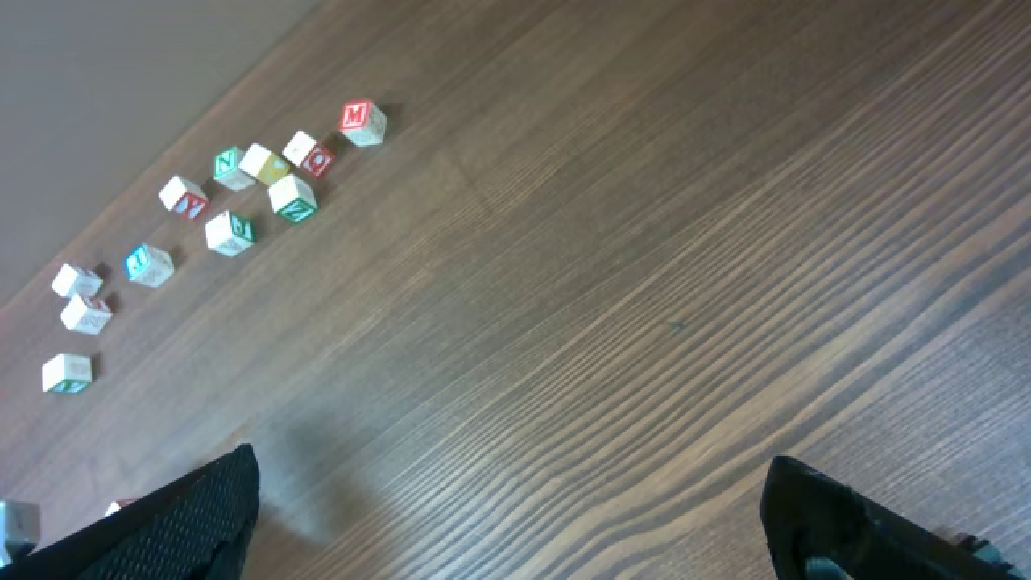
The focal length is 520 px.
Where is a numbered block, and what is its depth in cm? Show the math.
Location: (363, 120)
Opposite edges: (340, 123), (385, 123)
Apparent span = 385 - 340 = 45 px
True span ~ 4.1 cm
Depth = focal length * true span / apparent span = 520 * 4.1 / 45 = 47.4 cm
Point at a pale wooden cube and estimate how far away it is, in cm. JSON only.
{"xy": [76, 281], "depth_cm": 56.3}
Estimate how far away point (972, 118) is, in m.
0.345
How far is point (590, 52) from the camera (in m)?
0.459
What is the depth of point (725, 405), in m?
0.345
